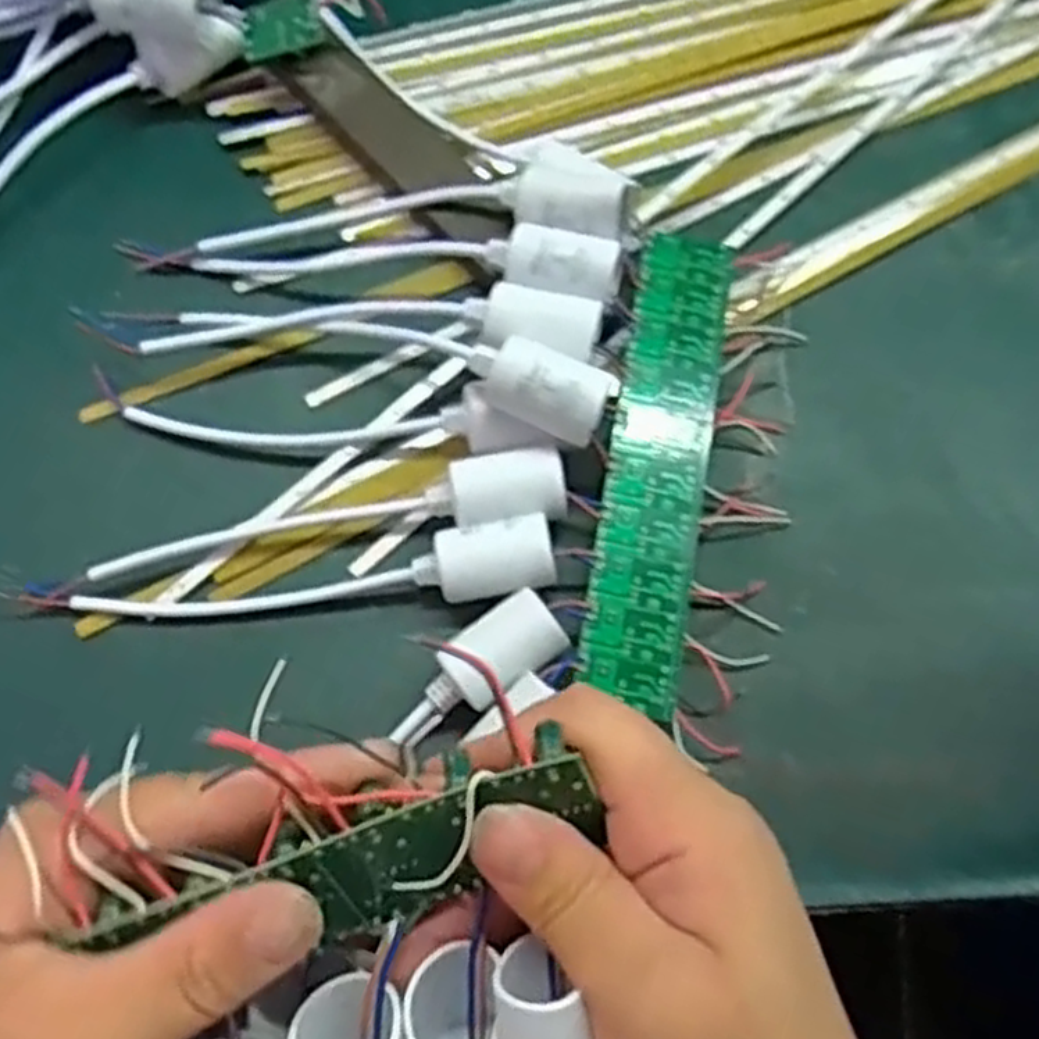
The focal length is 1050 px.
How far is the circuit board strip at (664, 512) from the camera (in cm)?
41.5
